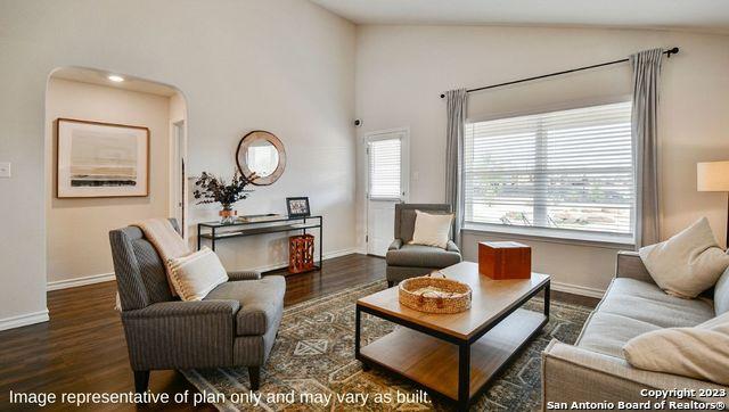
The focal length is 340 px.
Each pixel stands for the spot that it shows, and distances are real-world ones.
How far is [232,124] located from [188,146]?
627 mm

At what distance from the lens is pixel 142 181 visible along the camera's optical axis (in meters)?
4.59

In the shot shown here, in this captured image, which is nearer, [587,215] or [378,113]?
[587,215]

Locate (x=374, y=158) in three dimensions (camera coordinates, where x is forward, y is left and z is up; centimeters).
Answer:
(559, -16, 77)

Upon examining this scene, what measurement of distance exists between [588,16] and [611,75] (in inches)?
25.3

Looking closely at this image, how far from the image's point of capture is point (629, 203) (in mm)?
3453

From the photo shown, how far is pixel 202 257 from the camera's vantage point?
2256mm

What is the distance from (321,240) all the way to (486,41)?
3.39m

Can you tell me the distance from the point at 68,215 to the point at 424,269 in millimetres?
4161

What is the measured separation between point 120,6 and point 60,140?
1732mm

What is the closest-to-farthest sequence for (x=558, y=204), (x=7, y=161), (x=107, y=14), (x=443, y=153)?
(x=7, y=161), (x=107, y=14), (x=558, y=204), (x=443, y=153)

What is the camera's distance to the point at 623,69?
3418 mm

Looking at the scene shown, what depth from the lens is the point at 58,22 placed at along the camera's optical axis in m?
2.97

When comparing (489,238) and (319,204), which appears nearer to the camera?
(489,238)

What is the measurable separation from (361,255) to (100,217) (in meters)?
3.56

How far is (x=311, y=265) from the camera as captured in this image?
4.69 meters

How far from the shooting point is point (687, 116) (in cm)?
313

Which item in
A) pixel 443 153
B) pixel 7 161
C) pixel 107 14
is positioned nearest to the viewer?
pixel 7 161

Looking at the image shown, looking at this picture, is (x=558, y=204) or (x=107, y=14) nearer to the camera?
(x=107, y=14)

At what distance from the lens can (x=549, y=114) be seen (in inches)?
153

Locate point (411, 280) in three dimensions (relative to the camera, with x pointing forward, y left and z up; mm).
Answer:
(2301, -316, -498)

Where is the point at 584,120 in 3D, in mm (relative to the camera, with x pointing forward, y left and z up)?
(3662, -2342, 914)

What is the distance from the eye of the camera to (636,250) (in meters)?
3.32
